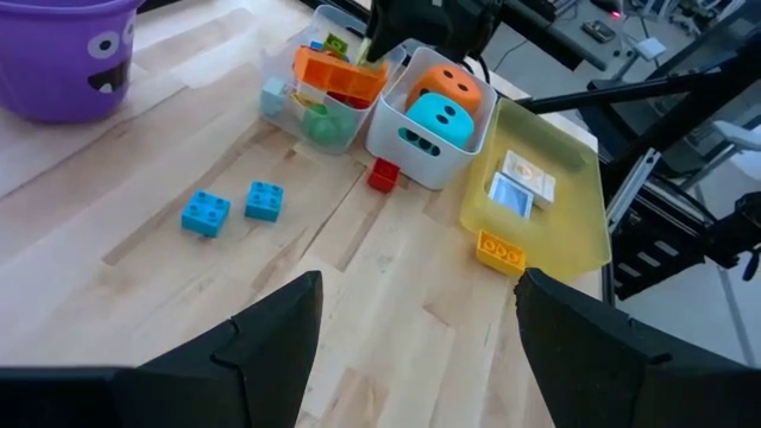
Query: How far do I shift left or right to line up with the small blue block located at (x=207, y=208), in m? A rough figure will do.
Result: left: 0.17
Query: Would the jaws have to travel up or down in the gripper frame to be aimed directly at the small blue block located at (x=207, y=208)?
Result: down
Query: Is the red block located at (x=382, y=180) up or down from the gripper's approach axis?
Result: down
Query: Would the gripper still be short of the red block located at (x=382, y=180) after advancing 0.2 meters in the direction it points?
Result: yes
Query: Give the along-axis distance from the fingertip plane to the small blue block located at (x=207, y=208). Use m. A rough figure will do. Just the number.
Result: 0.24
